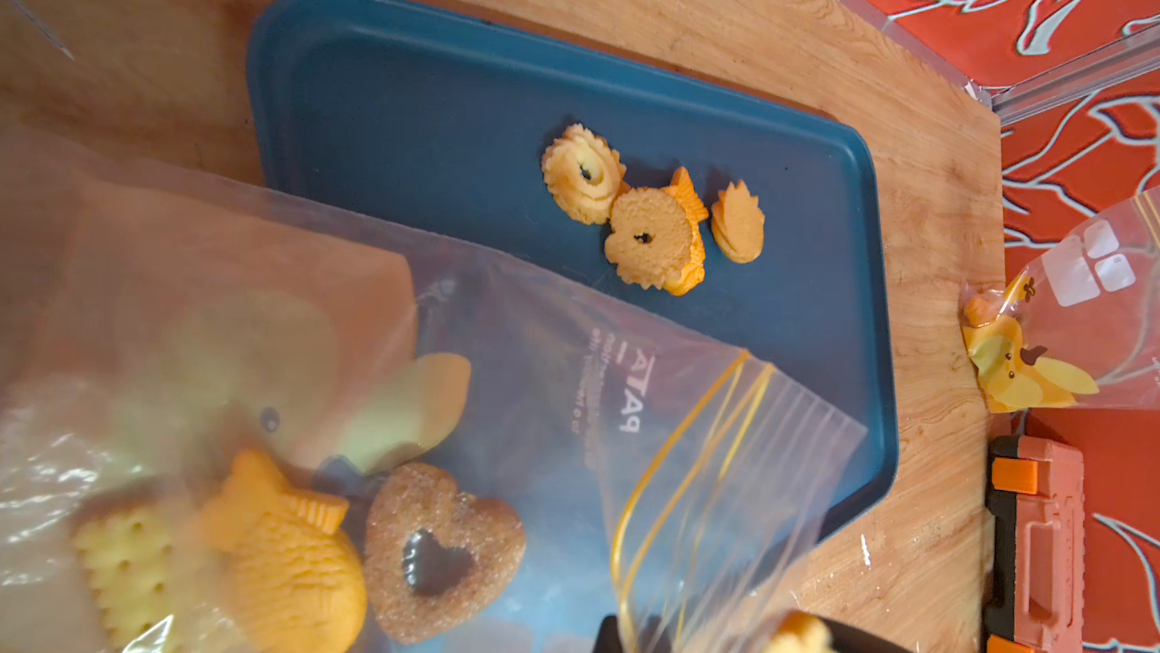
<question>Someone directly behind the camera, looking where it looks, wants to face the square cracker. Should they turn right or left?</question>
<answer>left</answer>
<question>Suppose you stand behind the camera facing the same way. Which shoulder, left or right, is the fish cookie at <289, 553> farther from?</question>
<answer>right</answer>
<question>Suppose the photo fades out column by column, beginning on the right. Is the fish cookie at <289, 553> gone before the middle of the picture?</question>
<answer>no</answer>
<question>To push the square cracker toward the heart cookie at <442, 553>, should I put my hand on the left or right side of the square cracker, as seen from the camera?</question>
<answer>left</answer>
